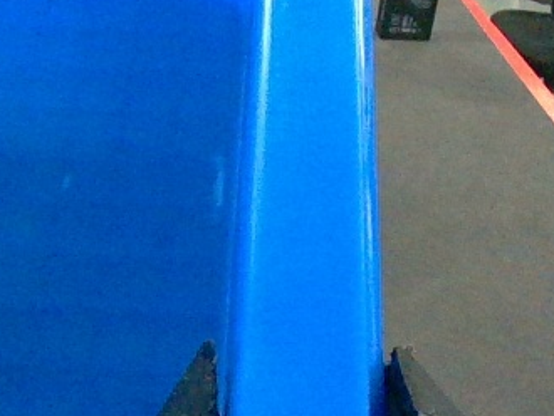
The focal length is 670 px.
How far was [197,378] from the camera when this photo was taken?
0.086 metres

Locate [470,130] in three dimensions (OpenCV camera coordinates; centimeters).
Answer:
(22.4, -9.1, 80.4)

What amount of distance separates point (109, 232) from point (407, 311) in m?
0.319

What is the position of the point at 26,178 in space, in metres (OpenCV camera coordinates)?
(-0.100, -0.012, 0.262)

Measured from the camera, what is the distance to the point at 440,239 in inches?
24.09

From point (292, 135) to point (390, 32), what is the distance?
3.153 feet

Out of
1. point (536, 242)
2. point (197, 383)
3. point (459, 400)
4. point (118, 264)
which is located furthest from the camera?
point (536, 242)

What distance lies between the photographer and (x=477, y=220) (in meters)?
0.644

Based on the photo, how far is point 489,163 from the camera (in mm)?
741

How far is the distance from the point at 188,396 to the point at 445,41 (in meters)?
1.021

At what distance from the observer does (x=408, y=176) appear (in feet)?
2.291

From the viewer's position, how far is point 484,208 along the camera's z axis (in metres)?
0.663

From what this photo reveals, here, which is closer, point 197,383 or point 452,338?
point 197,383

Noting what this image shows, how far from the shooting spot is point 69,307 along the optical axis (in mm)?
243

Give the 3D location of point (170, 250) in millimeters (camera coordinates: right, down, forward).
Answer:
(-41, 16, 253)

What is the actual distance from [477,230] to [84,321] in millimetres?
463

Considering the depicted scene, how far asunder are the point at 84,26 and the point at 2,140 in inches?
2.34

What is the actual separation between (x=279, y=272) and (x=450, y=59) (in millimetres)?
951

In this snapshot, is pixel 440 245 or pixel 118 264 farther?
pixel 440 245

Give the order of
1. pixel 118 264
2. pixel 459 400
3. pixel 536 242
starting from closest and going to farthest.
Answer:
pixel 118 264 → pixel 459 400 → pixel 536 242

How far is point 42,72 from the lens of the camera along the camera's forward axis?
0.275 metres

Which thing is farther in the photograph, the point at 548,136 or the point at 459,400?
the point at 548,136

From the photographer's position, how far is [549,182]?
0.719m
